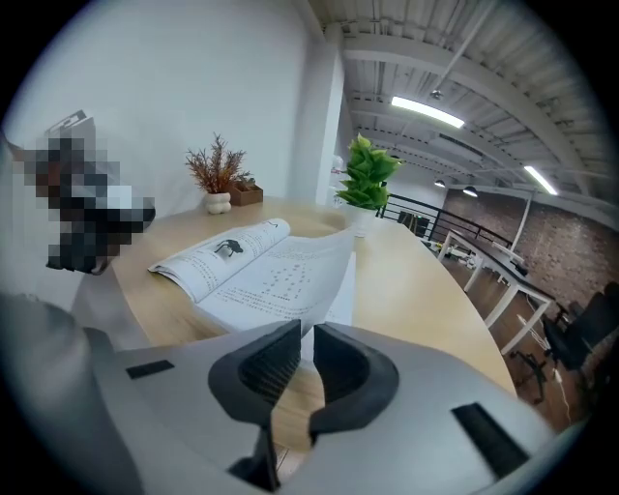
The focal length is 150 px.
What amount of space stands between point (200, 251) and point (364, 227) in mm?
428

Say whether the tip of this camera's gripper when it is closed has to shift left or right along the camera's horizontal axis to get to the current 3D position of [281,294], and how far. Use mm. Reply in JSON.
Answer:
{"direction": "left", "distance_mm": 26}

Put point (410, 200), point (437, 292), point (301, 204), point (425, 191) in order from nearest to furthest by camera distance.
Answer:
point (437, 292) < point (301, 204) < point (410, 200) < point (425, 191)

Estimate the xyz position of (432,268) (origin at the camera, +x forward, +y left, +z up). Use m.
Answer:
(0.330, -0.347, -0.053)

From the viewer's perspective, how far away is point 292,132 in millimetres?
1121

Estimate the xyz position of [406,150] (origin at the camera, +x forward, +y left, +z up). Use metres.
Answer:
(3.566, -3.126, 3.112)

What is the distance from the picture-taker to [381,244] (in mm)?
433

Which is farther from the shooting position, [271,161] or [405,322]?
[271,161]

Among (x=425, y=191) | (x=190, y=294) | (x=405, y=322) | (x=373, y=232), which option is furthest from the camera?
(x=425, y=191)

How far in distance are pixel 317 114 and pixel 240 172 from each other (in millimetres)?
1013

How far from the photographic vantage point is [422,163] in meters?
3.61

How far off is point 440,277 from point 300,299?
0.36 m

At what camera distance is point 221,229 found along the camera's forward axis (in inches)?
15.12

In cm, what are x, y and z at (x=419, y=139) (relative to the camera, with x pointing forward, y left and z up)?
(305.8, -327.5, 320.7)

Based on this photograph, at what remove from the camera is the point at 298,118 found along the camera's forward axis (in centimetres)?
111.7

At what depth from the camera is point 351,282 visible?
0.758 ft

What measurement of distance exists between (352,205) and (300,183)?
113.8 centimetres

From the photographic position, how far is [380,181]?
357 millimetres

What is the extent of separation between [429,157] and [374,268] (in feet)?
18.72

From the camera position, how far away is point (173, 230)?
0.35m

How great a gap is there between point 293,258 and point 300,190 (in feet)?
4.34

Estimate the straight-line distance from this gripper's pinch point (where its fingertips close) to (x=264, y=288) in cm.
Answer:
9.6

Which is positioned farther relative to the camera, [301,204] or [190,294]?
[301,204]

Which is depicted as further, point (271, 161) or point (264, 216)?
point (271, 161)

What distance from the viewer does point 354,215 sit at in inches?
16.90

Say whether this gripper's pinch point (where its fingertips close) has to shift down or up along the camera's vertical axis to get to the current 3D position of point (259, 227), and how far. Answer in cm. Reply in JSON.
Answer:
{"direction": "up", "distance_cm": 9.5}

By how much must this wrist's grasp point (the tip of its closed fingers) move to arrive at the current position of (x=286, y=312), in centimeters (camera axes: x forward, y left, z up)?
(5.2, 1.7, -2.0)
